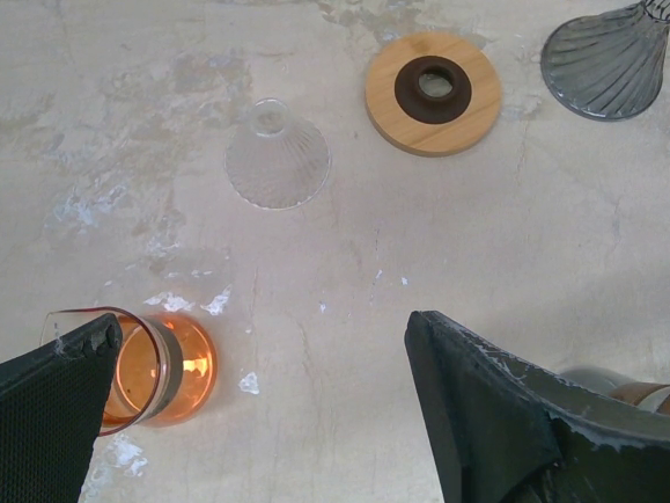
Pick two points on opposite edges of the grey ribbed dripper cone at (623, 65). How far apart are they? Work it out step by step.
Physical span ≈ 9.9 cm
Edges: (603, 14), (641, 111)
Span in pixels = sqrt((641 - 603)^2 + (111 - 14)^2) = 104 px
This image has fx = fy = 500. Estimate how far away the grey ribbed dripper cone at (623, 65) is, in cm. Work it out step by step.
Distance = focal length * physical span / span in pixels = 500 * 9.9 / 104 = 47.6 cm
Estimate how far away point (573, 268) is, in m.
0.41
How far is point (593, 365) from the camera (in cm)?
39.4
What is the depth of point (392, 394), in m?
0.39
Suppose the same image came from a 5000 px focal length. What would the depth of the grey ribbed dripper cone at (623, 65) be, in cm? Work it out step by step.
Distance = focal length * physical span / span in pixels = 5000 * 9.9 / 104 = 476.0 cm
